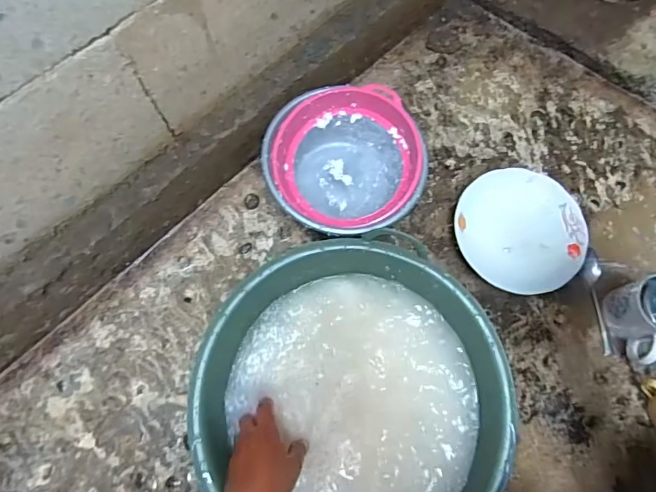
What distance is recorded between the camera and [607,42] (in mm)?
768

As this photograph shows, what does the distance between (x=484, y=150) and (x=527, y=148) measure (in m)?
0.075

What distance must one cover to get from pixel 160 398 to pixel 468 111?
2.193ft

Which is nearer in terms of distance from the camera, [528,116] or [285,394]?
[285,394]

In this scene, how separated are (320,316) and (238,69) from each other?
0.358m

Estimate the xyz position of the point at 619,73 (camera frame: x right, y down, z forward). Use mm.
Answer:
(514, -306, 752)

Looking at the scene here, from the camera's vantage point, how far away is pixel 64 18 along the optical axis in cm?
39.9

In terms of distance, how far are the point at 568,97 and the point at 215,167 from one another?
0.621 meters

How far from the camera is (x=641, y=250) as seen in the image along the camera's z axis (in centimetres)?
69.5

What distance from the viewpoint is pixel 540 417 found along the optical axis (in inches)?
24.95

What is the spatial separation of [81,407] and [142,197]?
0.992 ft

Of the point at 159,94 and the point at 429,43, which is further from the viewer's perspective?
the point at 429,43

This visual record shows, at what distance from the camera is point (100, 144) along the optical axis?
20.95 inches

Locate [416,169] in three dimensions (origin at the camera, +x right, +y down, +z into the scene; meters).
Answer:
(0.130, -0.113, 0.642)

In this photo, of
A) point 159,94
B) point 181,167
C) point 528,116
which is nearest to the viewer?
point 159,94

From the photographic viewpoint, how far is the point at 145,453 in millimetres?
636

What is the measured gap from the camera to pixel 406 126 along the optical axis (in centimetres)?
65.1

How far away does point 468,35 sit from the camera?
0.812m

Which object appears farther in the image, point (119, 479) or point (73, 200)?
point (119, 479)

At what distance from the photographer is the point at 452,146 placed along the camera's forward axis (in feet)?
2.469

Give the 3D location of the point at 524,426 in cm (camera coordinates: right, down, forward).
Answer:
(27.0, 24.3, 63.0)

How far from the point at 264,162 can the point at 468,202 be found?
317mm

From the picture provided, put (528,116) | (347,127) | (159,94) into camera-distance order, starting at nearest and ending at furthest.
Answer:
(159,94) < (347,127) < (528,116)
